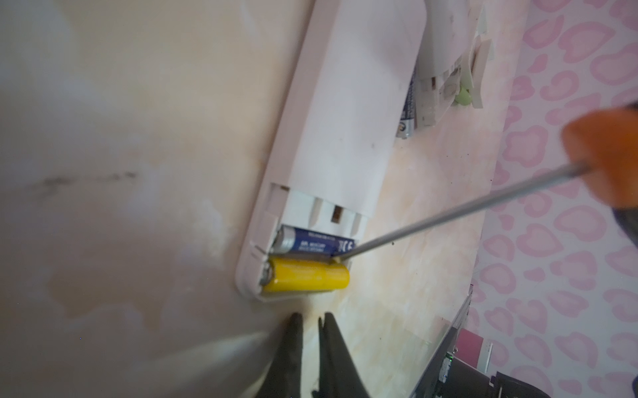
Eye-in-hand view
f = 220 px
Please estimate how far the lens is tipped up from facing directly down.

49 deg

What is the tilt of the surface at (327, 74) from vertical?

77 deg

